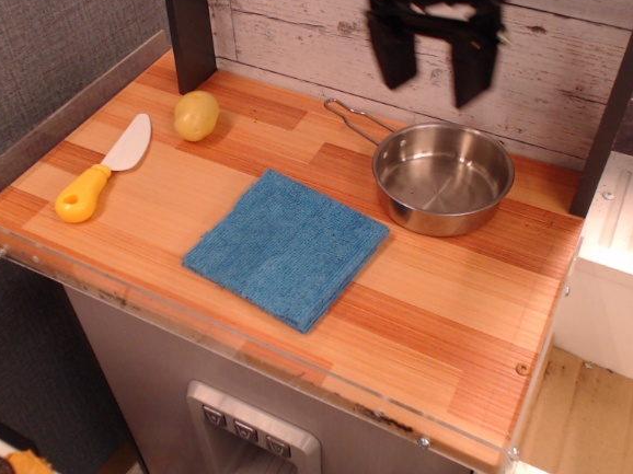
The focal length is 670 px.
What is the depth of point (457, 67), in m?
0.375
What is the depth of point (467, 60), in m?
0.367
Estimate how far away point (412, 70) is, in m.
0.436
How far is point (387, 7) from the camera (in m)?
0.404
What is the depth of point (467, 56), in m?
0.365
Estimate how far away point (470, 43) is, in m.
0.359
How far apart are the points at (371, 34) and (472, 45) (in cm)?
7.4
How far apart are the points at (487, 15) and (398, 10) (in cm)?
6.4
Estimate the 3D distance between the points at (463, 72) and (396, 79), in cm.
6.3
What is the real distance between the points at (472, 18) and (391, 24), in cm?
6.1
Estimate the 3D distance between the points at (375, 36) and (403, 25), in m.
0.019
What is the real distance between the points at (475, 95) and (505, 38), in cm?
4.4
